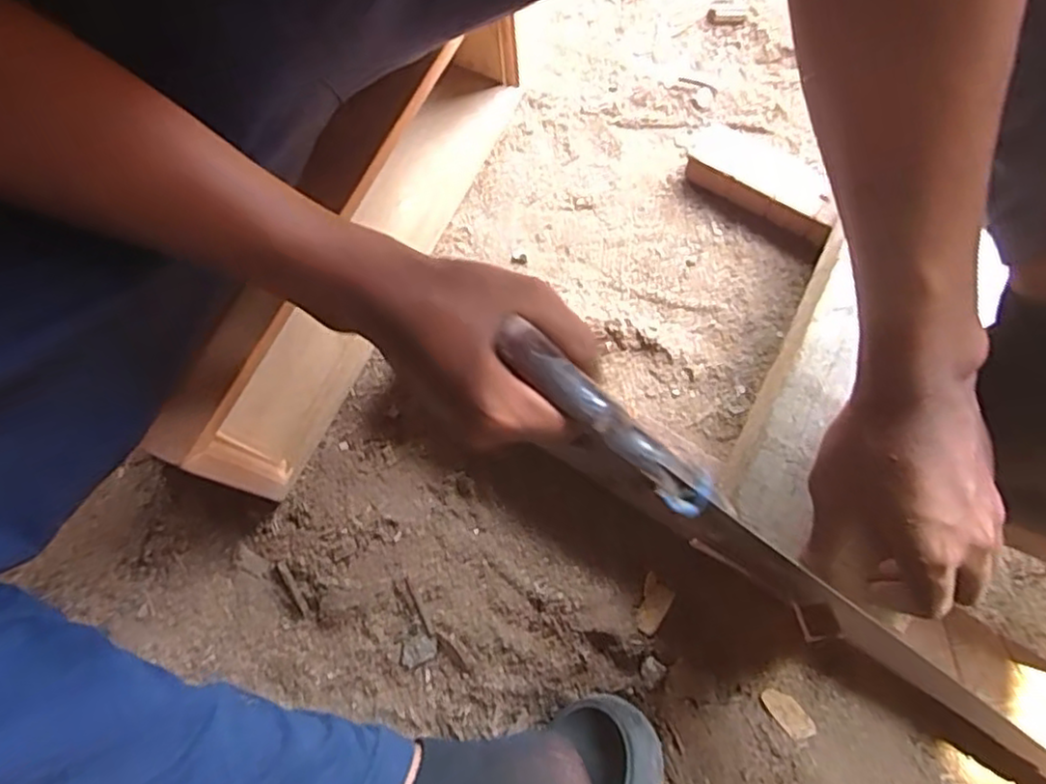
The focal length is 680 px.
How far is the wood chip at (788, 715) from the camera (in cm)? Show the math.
Edge pixels: (766, 689), (809, 738)
Actual size ≈ 4.3 cm
Size in pixels = √((809 − 766)² + (738 − 689)²) = 65 px
Distance = focal length × actual size ÷ size in pixels = 680 × 4.3 ÷ 65 = 45.0 cm
